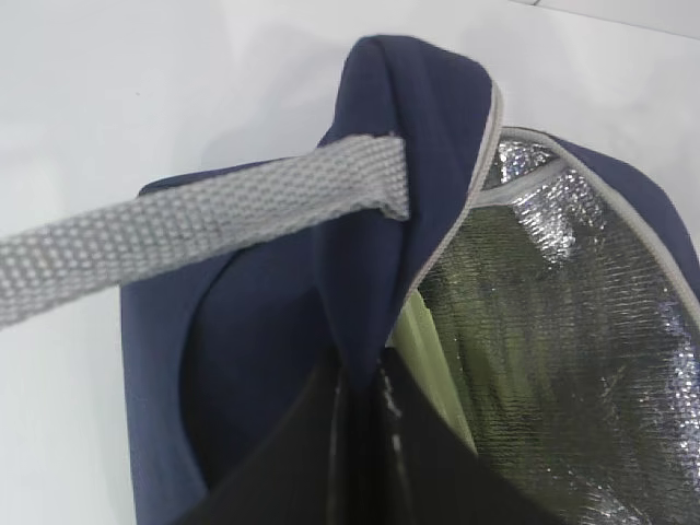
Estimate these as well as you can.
Of the two, the spot at [146, 135] and the spot at [318, 482], which is closest to the camera?
the spot at [318, 482]
Of the two, the spot at [42, 203] and the spot at [203, 47], which is closest to the camera?
the spot at [42, 203]
How far off is the spot at [321, 24] from whoever took this picture (centimeters)? A rough figure will do.
42 centimetres
What depth does the camera see the spot at [321, 84] at (centimeters)? A rough figure will do.
40 centimetres
Not the pixel distance, the real one: how far is the spot at [321, 24] from the spot at [42, 203] (centimeters)? A rough figure will do.
24 centimetres
